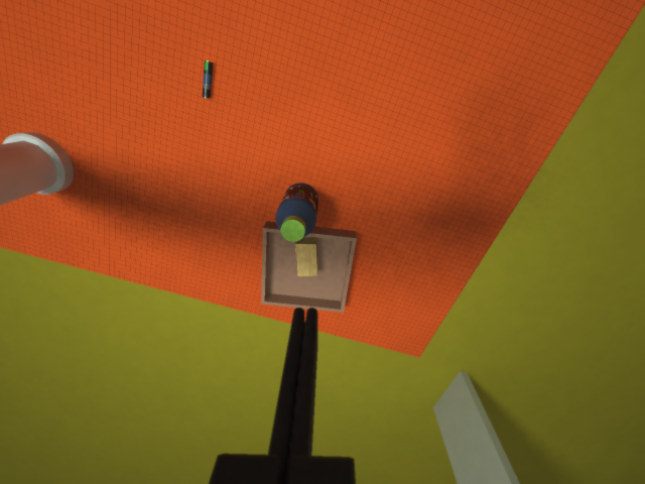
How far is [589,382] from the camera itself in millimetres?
1785

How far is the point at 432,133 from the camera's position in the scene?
437mm

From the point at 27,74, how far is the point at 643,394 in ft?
9.58

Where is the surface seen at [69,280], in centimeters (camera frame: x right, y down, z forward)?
(-129.2, 19.8, 156.6)

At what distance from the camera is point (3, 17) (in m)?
0.39

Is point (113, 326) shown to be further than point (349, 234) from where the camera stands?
Yes

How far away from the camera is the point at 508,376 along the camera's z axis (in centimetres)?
178.1

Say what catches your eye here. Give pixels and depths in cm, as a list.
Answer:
- battery (207,80): 40.5 cm
- tray (306,288): 55.8 cm
- block (306,256): 49.9 cm
- bottle (297,212): 39.0 cm

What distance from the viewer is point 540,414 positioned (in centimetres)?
192.2

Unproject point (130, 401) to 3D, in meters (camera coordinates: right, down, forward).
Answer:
(-1.236, 1.029, 1.977)

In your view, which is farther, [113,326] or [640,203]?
[113,326]

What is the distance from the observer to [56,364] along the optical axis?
1842 mm

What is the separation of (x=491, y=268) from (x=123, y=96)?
1535mm

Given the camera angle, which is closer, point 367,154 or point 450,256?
point 367,154

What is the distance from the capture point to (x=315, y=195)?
1.522 feet

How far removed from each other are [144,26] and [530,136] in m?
0.54

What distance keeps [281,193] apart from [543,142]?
0.39 m

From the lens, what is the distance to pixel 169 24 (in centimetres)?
38.8
